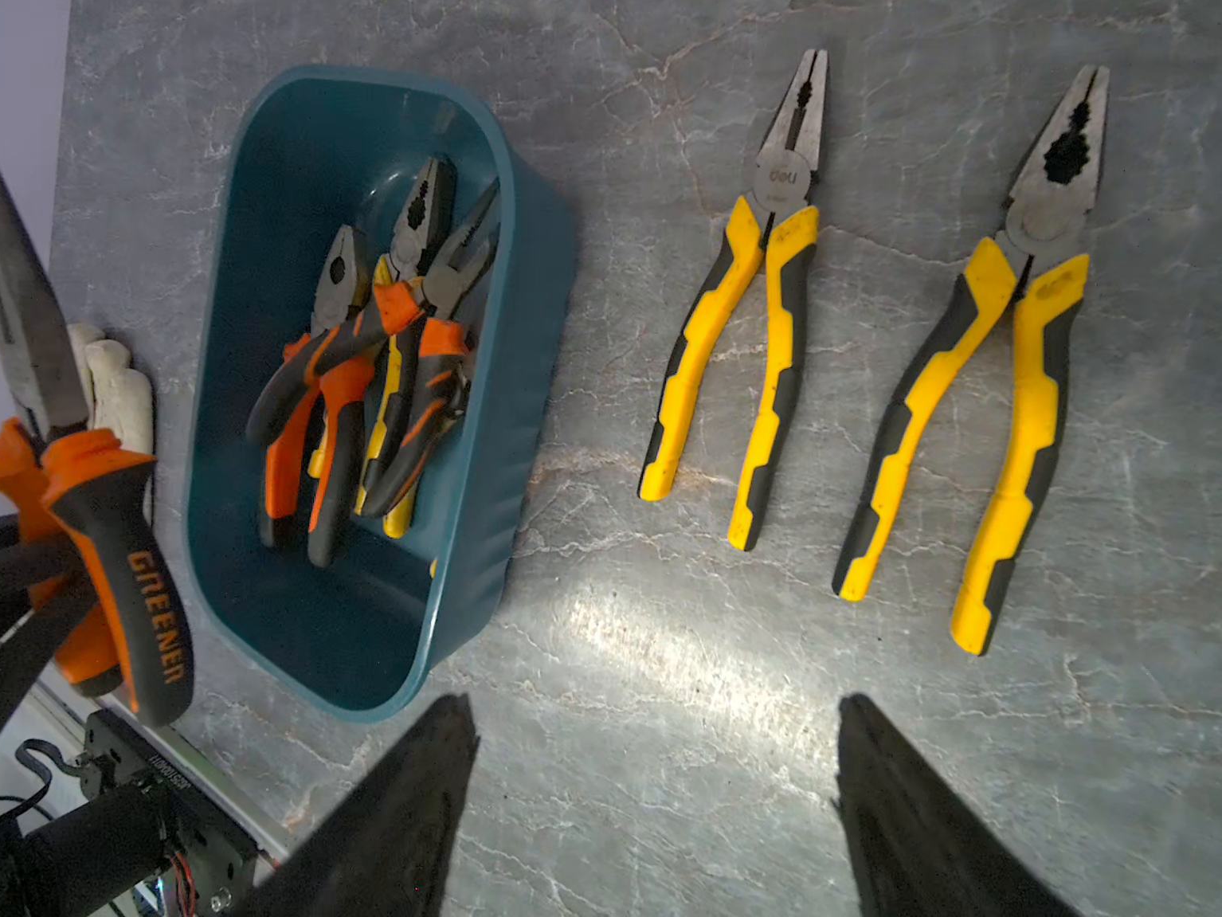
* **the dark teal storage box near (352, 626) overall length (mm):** 243
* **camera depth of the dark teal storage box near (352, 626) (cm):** 27.8
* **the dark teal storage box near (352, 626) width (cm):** 16.9
